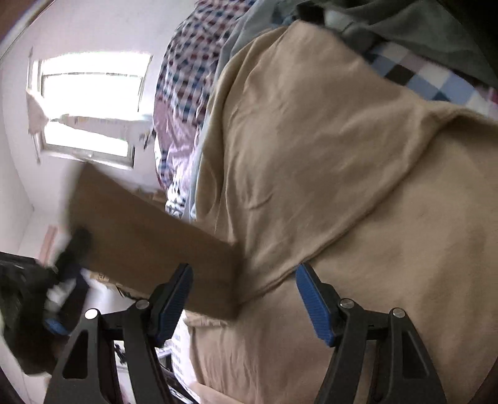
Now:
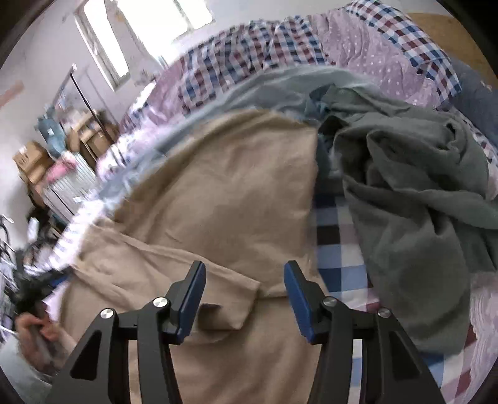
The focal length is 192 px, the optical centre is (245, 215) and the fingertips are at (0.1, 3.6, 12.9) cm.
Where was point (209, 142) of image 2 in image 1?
[227, 101]
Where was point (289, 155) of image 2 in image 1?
[297, 42]
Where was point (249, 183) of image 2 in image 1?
[287, 86]
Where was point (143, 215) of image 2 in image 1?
[220, 219]
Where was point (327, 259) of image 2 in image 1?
[421, 90]
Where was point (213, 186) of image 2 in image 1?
[258, 121]
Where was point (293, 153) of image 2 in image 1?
[297, 39]
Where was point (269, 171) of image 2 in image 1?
[294, 62]
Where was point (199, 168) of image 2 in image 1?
[233, 125]
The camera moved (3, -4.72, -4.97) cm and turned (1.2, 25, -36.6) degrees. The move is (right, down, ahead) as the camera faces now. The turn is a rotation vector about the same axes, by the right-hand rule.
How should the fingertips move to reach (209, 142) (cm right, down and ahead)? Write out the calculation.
In image 1: (227, 101)
Lens distortion: too large to triangulate
Estimated depth ≈ 24.1 cm
Right of the camera ≈ -4.8 cm
Down from the camera ≈ -9.8 cm
Offset = (right, down, depth) − fingertips = (-4.8, -9.8, 24.1) − (0.1, 3.6, 12.9) = (-4.9, -13.4, 11.2) cm
Between the fingers? no
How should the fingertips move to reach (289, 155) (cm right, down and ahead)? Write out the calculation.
In image 1: (297, 42)
Lens distortion: too large to triangulate
Estimated depth ≈ 19.5 cm
Right of the camera ≈ 4.7 cm
Down from the camera ≈ -6.4 cm
Offset = (right, down, depth) − fingertips = (4.7, -6.4, 19.5) − (0.1, 3.6, 12.9) = (4.6, -10.0, 6.6) cm
Between the fingers? no
